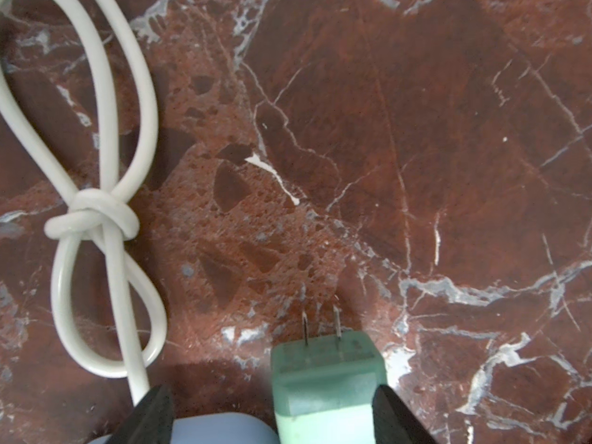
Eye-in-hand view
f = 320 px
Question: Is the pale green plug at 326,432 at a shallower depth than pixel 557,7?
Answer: Yes

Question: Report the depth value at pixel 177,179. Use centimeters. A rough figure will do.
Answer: ~13 centimeters

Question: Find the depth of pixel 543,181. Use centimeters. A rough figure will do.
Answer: ~14 centimeters

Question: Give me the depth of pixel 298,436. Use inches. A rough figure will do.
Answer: ~4 inches

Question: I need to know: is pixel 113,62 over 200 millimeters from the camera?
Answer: No

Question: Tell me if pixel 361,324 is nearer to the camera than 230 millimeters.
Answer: Yes

